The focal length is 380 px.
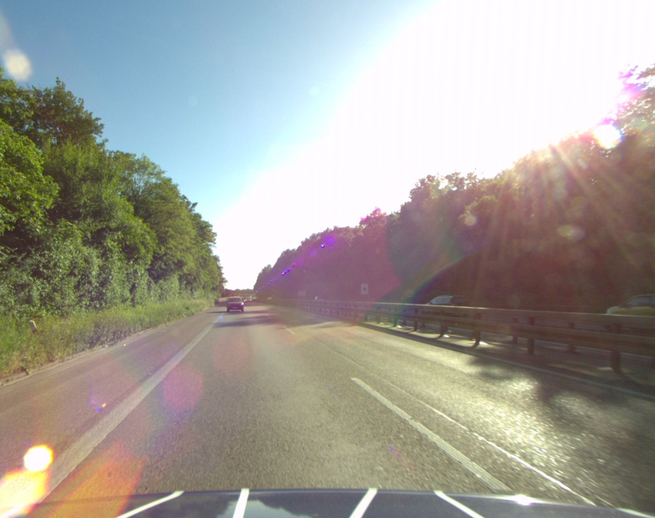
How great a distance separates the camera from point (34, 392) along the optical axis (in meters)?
5.85

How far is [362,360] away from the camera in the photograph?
9579mm

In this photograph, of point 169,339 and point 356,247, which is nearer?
point 169,339

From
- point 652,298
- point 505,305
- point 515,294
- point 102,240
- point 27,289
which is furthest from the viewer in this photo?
point 515,294

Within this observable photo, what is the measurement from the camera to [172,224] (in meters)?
36.2

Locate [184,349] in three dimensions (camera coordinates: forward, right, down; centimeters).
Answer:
(1133, -470, 290)

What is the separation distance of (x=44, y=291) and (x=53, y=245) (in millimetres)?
1857

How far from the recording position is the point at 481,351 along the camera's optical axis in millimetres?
11278

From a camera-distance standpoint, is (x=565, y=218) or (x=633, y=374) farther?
(x=565, y=218)

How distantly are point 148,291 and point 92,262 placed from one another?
12.9m

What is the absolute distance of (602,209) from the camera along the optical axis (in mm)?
27682

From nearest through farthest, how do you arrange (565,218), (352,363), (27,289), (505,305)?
(352,363) < (27,289) < (565,218) < (505,305)

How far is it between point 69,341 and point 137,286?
639 inches

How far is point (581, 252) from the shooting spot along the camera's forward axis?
2854 cm

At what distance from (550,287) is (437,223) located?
63.7 ft

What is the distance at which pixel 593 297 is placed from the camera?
26.6 m

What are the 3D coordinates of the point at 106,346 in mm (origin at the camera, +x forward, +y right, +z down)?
(11307, -7517, 2903)

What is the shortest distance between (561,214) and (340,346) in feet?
76.1

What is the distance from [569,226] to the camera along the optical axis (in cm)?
2911

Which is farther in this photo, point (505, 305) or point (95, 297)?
point (505, 305)

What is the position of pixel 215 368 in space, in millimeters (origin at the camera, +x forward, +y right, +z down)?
(8361, -2669, 2567)

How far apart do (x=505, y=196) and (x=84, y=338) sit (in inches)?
1828

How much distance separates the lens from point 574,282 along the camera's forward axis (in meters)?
31.5
